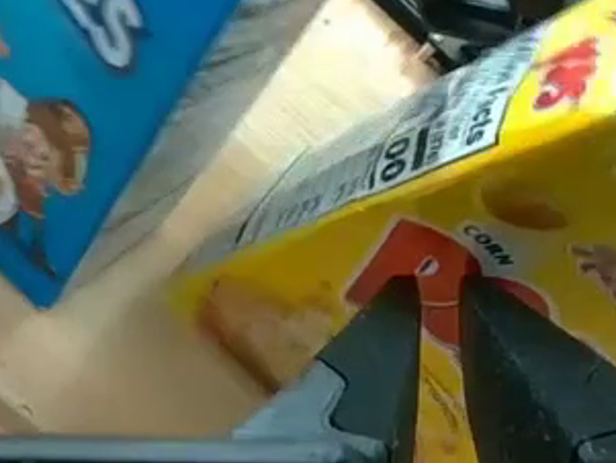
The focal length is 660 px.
Looking at this photo, what's the depth of point (220, 367)? Answer: 178 mm.
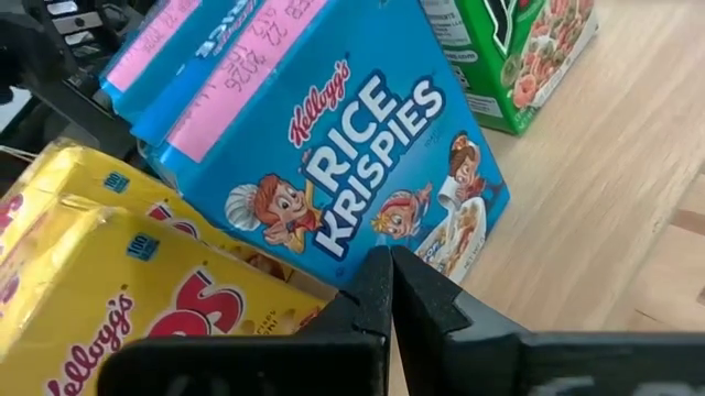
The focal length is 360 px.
Looking at this photo, what's the depth of point (574, 272)? Answer: 134 mm.
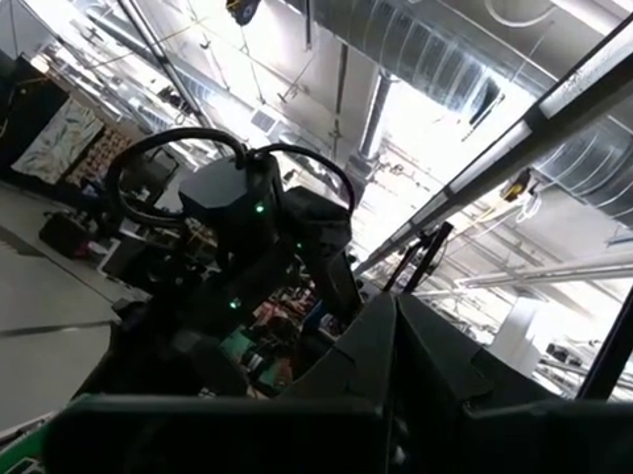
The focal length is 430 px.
Looking at this photo, what's the depth of point (189, 307)? Answer: 345 mm.
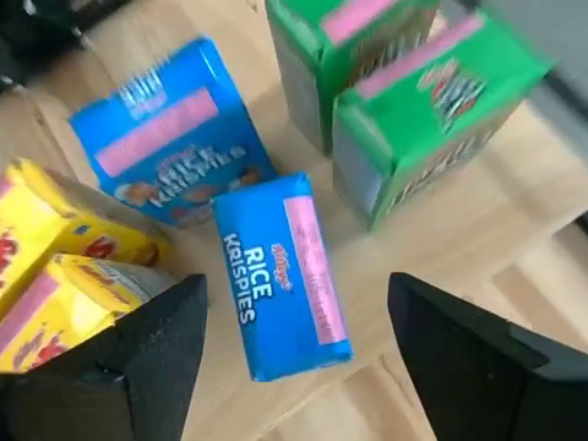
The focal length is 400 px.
Looking at this photo, what's the depth of point (497, 121)? Answer: 180 mm.
